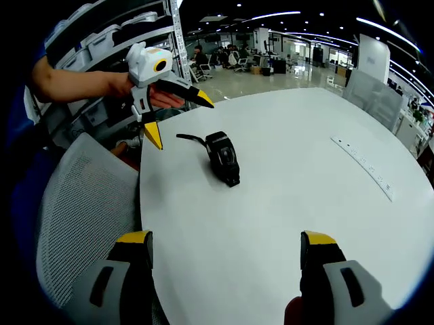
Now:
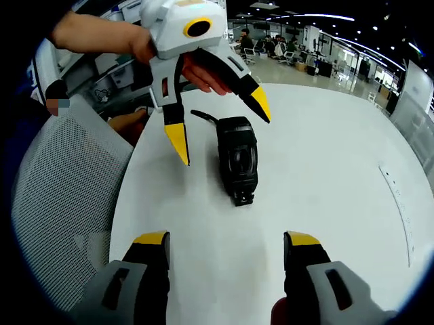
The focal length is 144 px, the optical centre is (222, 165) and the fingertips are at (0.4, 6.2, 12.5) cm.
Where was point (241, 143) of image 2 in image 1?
[224, 146]
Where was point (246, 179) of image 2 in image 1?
[231, 167]
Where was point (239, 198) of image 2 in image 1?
[231, 180]
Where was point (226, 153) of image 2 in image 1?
[216, 153]
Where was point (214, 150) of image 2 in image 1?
[206, 158]
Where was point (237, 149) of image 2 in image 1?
[222, 150]
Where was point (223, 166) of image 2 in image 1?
[214, 164]
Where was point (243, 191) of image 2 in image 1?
[232, 176]
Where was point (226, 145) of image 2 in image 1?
[215, 149]
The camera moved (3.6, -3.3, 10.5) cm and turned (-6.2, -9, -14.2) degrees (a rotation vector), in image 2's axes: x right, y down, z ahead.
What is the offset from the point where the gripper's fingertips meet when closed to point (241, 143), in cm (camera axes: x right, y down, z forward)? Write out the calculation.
In image 1: (224, 146)
Lens distortion: too large to triangulate
Estimated depth ≈ 15.2 cm
Right of the camera = (x - centre x) · depth / focal length = (241 - 222) · 15.2 / 144 = 2.0 cm
Down from the camera = (y - centre y) · depth / focal length = (143 - 165) · 15.2 / 144 = -2.3 cm
From the fingertips = (right, down, depth) - fingertips = (2.0, -2.3, 15.2) - (0.4, 6.2, 12.5) = (1.6, -8.5, 2.7) cm
Would the fingertips close on that exact spot? no
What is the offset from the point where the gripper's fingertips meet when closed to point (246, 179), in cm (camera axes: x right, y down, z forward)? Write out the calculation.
In image 1: (231, 167)
Lens distortion: small
Corrected for the turn = (231, 167) rotated by (6.2, 9, 14.2) degrees = (255, 156)
Parallax in y = 156 - 179 = -23 px
Pixels from centre = 156 - 165 = -9 px
Depth = (focal length · move down - pixels from centre · move ahead) / parallax = (144 · (-3.3) - (-9) · 10.5) / (-23) = (-475.2 - (-94.5)) / (-23) = -380.7 / (-23) = 16.6 cm
Right of the camera = (x - centre x) · depth / focal length = (246 - 222) · 16.6 / 144 = 2.8 cm
Down from the camera = (y - centre y) · depth / focal length = (179 - 165) · 16.6 / 144 = 1.6 cm
From the fingertips = (right, down, depth) - fingertips = (2.8, 1.6, 16.6) - (0.4, 6.2, 12.5) = (2.4, -4.6, 4.1) cm
Would the fingertips close on that exact spot? no
